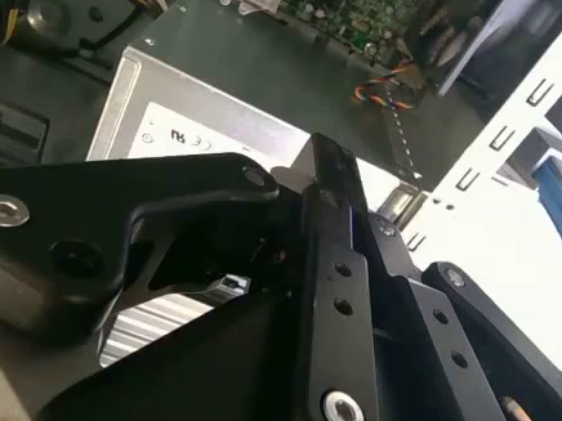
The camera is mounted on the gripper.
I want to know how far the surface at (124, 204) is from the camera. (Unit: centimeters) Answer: I'd estimate 8.6 centimeters.
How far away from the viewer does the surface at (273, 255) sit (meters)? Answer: The camera is 0.111 meters from the surface at (273, 255).
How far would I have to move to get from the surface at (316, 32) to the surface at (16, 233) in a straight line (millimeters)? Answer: Roughly 295 millimeters in a straight line.
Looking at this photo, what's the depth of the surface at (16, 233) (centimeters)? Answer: I'd say 7.1 centimeters.
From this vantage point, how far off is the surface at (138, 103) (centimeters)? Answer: About 21.4 centimeters.
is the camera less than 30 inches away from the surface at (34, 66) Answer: Yes.
